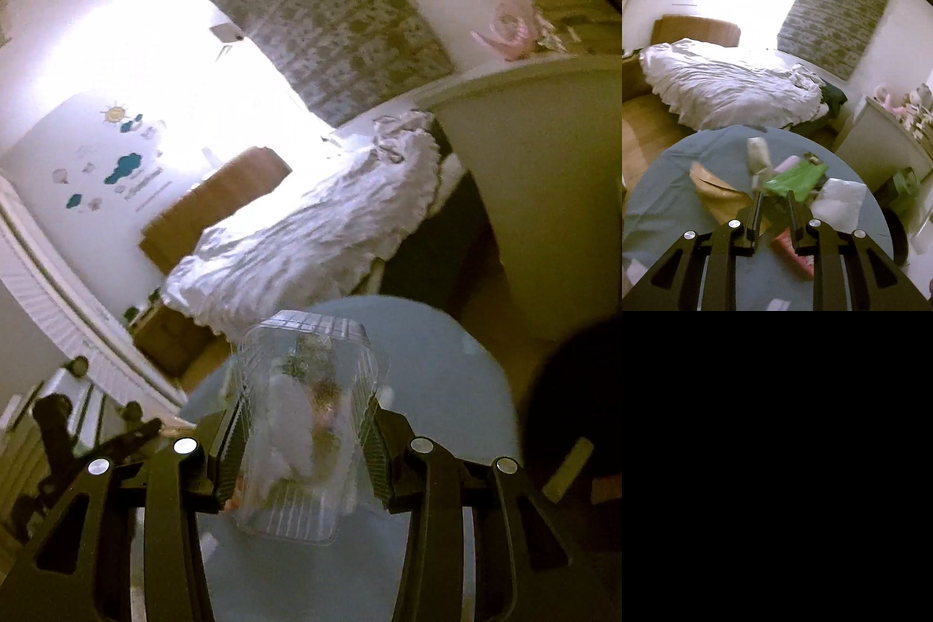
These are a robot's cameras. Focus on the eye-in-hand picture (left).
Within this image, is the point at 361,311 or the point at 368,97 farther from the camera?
the point at 368,97

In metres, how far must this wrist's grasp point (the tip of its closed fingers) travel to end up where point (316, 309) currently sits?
0.402

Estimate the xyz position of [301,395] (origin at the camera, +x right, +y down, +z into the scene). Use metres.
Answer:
(-0.003, 0.031, 0.105)

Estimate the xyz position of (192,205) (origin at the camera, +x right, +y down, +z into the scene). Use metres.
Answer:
(-1.039, -0.943, 2.359)

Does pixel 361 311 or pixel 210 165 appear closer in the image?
pixel 361 311

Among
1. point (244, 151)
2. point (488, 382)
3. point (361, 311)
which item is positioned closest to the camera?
point (488, 382)

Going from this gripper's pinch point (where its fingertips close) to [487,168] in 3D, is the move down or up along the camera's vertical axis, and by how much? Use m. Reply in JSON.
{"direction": "up", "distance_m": 0.346}

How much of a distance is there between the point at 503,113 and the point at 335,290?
0.587 metres

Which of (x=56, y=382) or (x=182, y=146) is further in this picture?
(x=182, y=146)

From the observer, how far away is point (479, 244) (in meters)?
1.082

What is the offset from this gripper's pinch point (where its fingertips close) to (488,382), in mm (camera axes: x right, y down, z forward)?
(175, 26, 113)

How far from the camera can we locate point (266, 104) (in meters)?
2.184

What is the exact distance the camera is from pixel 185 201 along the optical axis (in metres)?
2.324

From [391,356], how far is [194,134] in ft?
9.725

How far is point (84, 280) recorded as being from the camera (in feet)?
6.438

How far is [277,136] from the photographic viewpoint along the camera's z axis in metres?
2.508

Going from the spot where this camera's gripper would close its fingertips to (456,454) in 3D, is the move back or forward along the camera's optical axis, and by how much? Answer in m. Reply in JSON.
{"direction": "forward", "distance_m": 0.083}

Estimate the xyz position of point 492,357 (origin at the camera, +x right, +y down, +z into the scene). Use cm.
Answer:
(18.6, 4.6, 26.0)

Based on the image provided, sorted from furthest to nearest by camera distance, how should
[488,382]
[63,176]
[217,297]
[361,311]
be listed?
[63,176]
[217,297]
[361,311]
[488,382]

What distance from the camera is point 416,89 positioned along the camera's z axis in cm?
135.0

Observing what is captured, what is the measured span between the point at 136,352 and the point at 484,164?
213.7 cm

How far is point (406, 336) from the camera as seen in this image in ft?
1.161

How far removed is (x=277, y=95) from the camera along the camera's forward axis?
203.7 centimetres

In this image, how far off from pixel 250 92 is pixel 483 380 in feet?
9.483

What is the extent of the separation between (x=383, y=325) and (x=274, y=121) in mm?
2671

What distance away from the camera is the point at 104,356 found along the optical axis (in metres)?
1.200

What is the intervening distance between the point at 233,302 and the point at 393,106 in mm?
1613
